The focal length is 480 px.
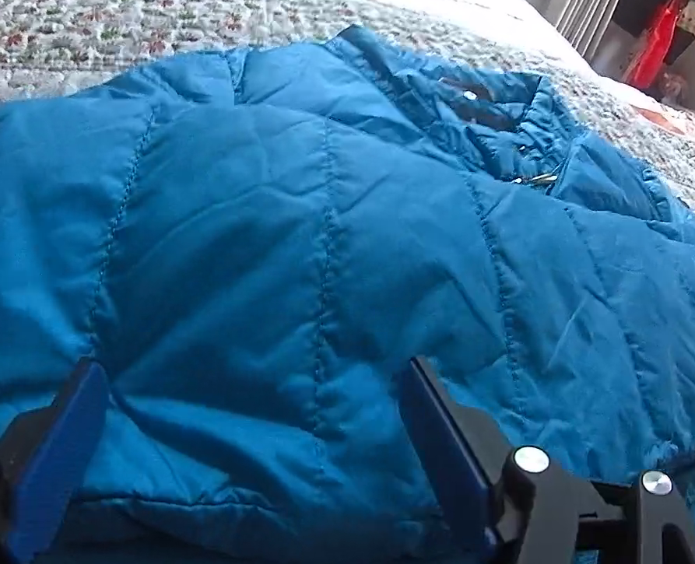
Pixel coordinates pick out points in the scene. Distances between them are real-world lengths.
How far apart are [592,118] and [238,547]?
0.46 metres

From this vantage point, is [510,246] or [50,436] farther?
[510,246]

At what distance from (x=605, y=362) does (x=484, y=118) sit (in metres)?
0.20

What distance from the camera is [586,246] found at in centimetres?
19.8

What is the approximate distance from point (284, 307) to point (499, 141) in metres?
0.20

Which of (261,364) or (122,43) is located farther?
(122,43)

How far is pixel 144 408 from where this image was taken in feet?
0.37

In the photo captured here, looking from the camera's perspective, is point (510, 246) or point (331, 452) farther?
point (510, 246)

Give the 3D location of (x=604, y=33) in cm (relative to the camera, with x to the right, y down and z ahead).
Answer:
(129.1, -111.9, 182.1)

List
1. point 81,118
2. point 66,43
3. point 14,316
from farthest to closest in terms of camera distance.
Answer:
point 66,43
point 81,118
point 14,316

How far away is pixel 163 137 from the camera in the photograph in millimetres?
148

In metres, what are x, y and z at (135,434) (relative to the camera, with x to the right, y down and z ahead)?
(-0.052, 0.040, 0.108)

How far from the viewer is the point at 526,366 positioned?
0.15 meters

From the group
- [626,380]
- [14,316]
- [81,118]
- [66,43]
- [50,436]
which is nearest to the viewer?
[50,436]

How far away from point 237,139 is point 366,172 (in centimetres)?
4.7

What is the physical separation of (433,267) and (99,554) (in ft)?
0.43

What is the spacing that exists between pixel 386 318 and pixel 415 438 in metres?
0.04

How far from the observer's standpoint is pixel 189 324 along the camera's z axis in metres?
0.12

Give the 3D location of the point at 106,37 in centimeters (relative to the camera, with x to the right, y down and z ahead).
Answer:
(-15.1, -15.9, 25.2)

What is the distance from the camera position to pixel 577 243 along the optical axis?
0.20 m

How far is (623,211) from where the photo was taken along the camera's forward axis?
295 millimetres

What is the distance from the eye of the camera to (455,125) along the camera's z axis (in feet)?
0.88

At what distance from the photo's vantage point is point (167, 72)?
0.21m
